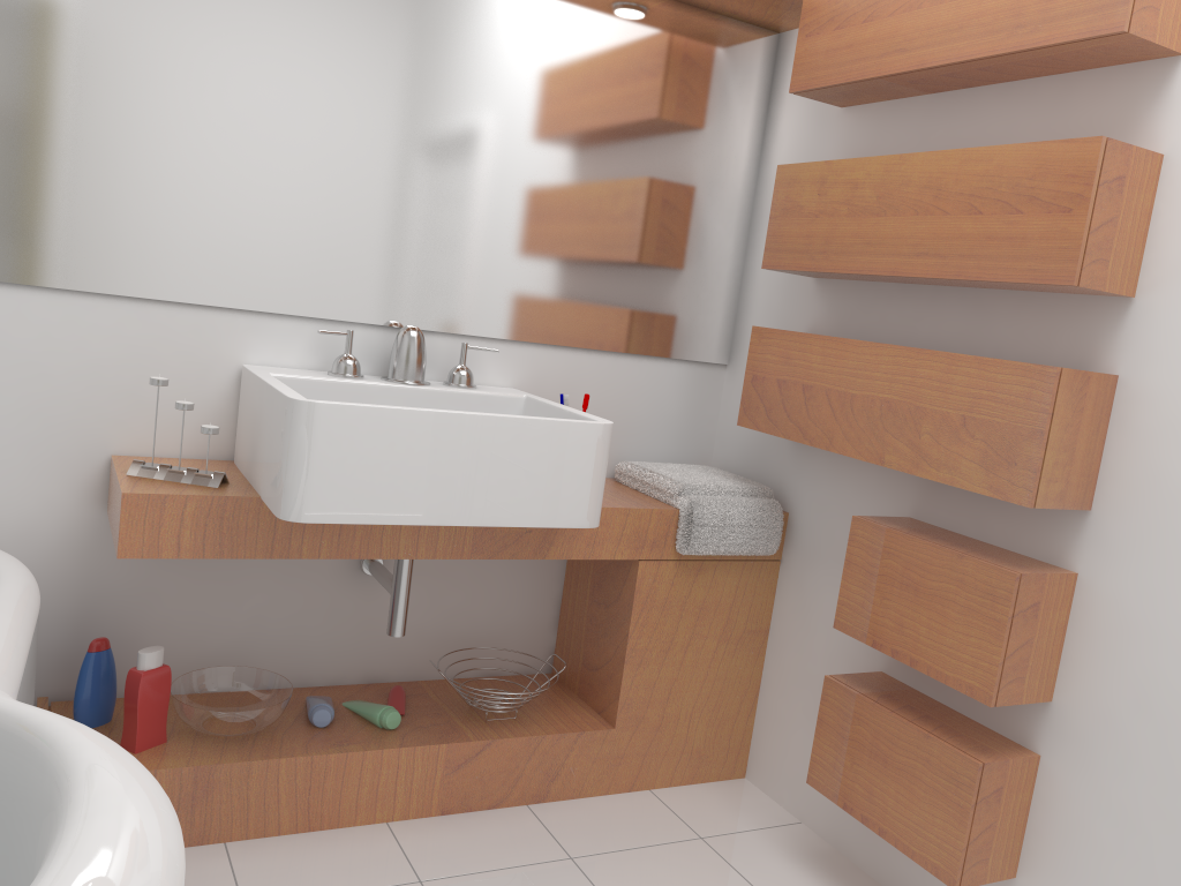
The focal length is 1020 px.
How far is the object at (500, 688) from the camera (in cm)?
243.8
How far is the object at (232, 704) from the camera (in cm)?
216.5
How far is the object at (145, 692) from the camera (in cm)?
203.3
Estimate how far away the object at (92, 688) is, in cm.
209.3
